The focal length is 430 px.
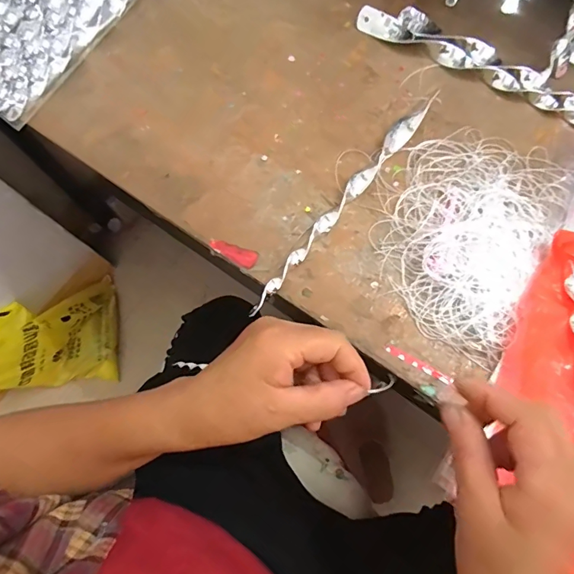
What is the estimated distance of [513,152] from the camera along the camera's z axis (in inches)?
16.94

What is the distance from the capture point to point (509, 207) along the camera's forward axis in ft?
1.321

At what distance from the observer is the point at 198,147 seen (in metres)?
0.442

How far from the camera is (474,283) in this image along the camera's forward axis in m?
0.379

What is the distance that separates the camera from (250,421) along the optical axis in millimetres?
253

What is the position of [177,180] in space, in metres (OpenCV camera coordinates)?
(-0.110, -0.107, 0.432)

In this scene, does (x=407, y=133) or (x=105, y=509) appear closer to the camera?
(x=105, y=509)

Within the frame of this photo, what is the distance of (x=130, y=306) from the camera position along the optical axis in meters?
1.151

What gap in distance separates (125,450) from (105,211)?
3.473 feet

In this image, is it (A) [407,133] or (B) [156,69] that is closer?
(A) [407,133]

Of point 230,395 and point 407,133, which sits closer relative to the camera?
point 230,395

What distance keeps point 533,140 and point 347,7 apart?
262mm

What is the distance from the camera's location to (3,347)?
2.881 ft

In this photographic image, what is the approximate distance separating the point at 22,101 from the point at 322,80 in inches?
12.80

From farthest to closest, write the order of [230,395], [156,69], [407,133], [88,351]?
[88,351] > [156,69] > [407,133] > [230,395]

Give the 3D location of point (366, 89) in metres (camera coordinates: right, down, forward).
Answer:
(0.085, -0.212, 0.463)

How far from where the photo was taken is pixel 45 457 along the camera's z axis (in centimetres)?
28.5

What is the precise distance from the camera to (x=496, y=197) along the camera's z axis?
15.97 inches

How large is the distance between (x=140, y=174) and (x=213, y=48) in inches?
7.08

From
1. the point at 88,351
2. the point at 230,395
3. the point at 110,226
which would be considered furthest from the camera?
the point at 110,226

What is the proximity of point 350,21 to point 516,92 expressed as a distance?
7.91 inches

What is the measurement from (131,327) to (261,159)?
828 millimetres

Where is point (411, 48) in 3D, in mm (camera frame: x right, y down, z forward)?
(136, -260, 470)
